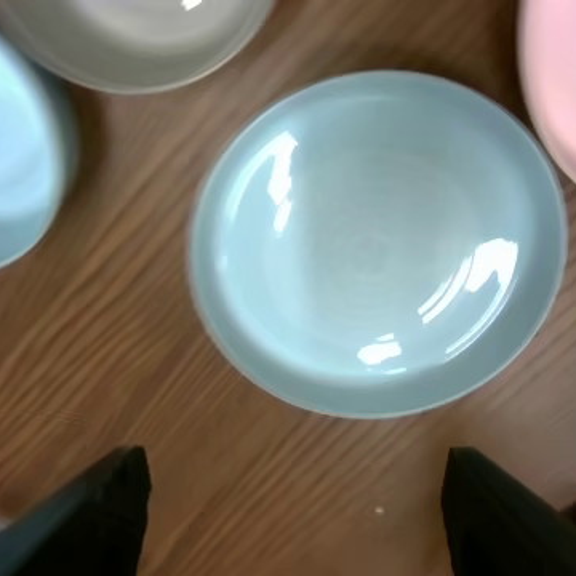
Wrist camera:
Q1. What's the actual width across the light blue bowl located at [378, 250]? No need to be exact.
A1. 0.19m.

